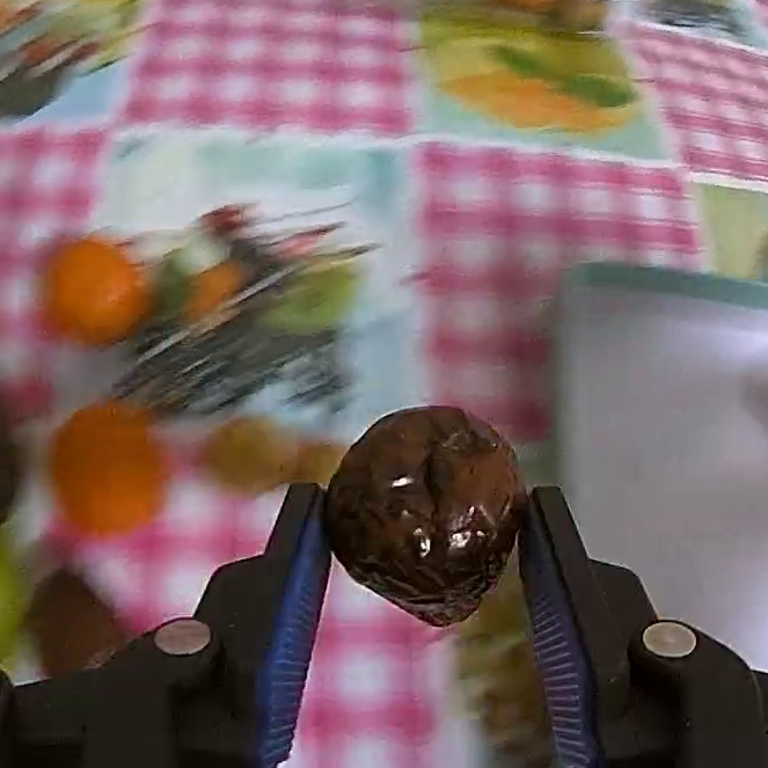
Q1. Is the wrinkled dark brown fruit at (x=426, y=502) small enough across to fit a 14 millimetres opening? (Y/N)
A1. N.

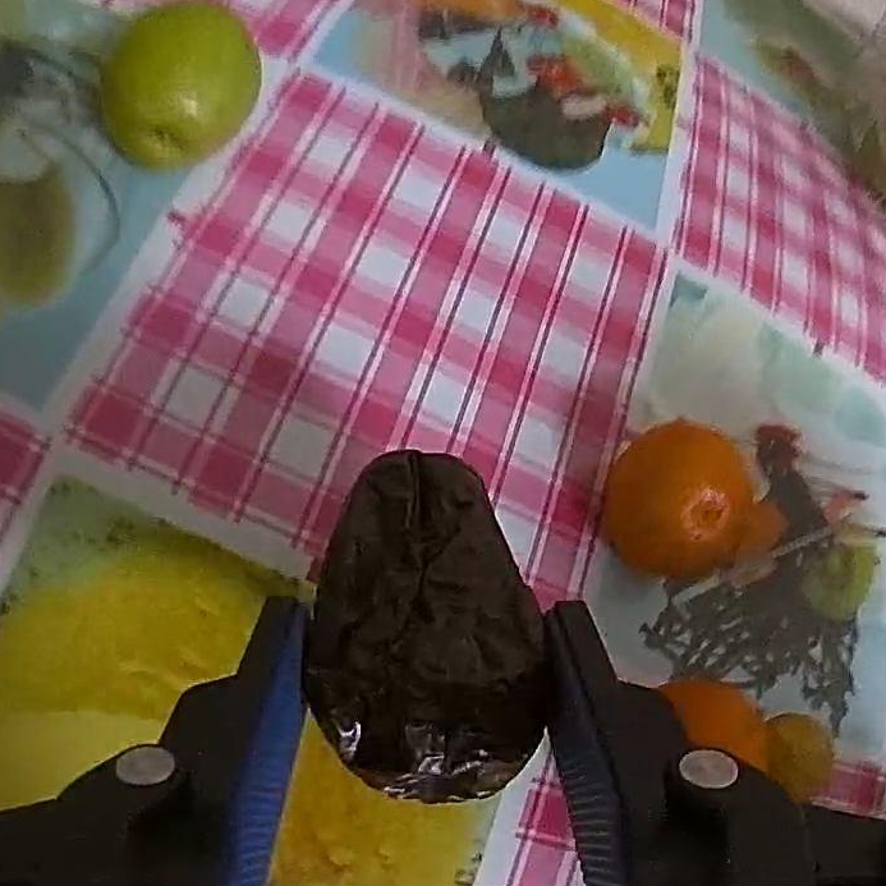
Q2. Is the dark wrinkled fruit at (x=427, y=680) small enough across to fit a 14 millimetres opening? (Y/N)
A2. N.

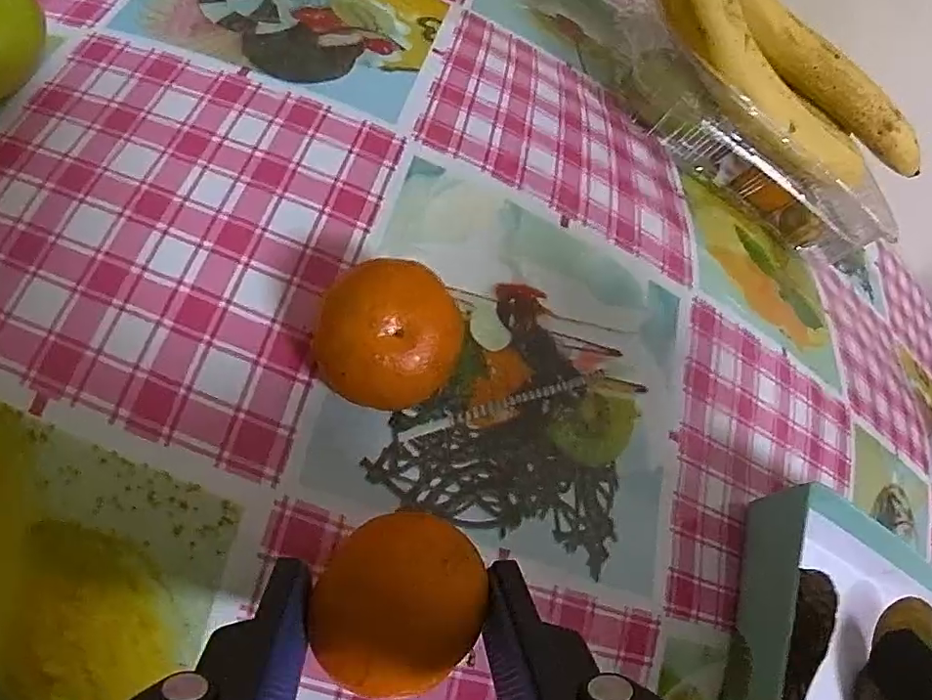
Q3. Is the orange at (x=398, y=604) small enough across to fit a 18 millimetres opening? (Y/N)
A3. N.

